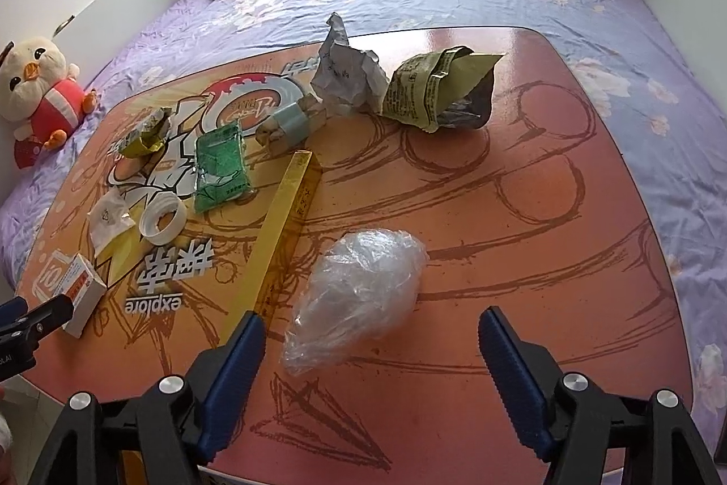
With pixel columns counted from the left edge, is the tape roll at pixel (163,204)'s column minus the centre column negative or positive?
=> Negative
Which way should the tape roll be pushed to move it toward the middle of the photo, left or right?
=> Right
